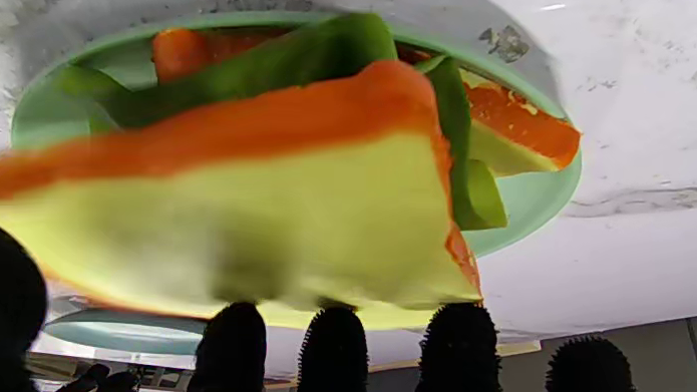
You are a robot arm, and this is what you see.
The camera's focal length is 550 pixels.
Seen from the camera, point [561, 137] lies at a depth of 14 cm.
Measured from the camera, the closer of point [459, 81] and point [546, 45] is point [459, 81].
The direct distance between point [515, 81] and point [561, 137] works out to 2 cm.
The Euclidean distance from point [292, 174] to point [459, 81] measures 5 cm.
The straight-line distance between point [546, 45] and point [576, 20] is 1 cm.
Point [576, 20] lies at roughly 14 cm from the camera.
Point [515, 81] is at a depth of 13 cm.
